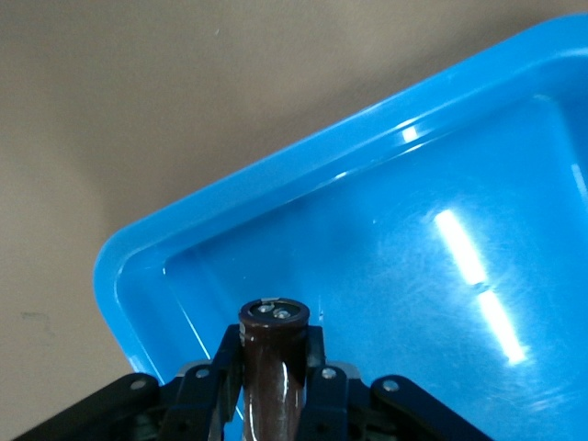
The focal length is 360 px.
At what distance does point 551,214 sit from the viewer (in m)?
0.17

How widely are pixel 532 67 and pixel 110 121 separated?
0.649 ft

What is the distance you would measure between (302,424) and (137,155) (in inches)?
6.45

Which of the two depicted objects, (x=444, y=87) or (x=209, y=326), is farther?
(x=209, y=326)

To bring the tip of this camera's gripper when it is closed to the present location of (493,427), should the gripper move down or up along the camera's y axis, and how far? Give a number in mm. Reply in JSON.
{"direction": "down", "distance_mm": 52}

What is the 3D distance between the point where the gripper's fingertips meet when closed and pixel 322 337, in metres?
0.03

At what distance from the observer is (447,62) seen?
0.528ft

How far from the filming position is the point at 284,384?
13.5 centimetres

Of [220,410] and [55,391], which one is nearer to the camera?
[220,410]

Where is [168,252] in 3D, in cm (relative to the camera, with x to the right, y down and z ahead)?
(-6.8, 1.5, 18.7)

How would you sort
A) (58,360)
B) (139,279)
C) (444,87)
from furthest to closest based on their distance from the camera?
1. (58,360)
2. (139,279)
3. (444,87)

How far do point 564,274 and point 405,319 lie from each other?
7.9 centimetres

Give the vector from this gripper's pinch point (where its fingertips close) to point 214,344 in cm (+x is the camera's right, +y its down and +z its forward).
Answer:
(-3.8, 0.8, 4.5)

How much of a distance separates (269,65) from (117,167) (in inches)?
3.98

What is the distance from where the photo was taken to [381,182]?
0.17m

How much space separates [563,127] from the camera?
15.6cm

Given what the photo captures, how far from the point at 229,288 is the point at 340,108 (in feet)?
0.37

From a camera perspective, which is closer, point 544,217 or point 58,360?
point 544,217

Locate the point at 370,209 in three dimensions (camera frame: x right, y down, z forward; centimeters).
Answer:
(3.7, -0.8, 17.8)

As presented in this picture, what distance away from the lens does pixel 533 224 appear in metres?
0.17

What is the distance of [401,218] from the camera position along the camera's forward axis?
0.18m

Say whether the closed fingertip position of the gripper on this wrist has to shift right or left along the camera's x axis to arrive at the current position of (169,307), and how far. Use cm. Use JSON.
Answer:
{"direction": "left", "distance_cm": 6.3}

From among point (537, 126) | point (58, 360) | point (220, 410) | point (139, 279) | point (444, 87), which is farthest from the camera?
point (58, 360)

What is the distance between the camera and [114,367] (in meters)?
0.23

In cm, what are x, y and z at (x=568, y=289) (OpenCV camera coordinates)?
(13.3, 3.2, 17.3)

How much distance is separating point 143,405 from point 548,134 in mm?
193

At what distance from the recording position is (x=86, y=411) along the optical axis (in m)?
0.10
